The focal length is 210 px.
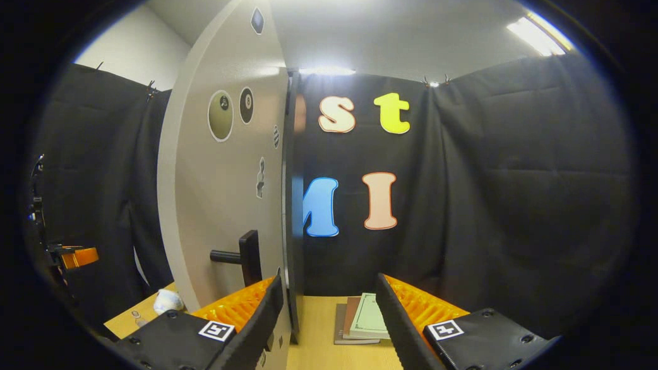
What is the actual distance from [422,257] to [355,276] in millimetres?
365

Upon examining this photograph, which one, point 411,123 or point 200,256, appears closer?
point 200,256

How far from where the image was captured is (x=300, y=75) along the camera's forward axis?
1.446 feet

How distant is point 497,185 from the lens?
625 millimetres

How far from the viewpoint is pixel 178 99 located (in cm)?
9.0

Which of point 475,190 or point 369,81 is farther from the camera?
point 369,81

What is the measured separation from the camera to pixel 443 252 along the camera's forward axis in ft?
2.679

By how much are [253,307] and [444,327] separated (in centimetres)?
10.4

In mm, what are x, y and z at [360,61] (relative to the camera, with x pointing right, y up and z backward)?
(203, 898, -1050)

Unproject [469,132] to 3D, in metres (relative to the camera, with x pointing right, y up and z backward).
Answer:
(0.688, 0.304, -0.784)

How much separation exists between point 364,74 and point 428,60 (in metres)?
0.489

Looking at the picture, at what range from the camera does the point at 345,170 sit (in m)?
0.969

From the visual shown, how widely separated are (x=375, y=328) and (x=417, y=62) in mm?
1606

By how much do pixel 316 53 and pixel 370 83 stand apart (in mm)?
448

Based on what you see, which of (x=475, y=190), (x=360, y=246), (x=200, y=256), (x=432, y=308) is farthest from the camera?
(x=360, y=246)

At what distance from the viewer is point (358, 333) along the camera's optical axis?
455 mm

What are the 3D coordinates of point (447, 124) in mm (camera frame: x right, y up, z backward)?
(649, 384, -926)

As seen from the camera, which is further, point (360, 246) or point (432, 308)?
point (360, 246)

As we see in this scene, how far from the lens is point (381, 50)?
3.441ft

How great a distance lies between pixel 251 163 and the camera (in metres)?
0.233

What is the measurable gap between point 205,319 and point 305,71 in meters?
1.277

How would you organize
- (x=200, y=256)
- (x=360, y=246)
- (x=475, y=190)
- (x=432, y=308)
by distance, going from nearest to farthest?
(x=432, y=308) < (x=200, y=256) < (x=475, y=190) < (x=360, y=246)

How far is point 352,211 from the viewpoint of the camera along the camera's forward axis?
95.5 cm
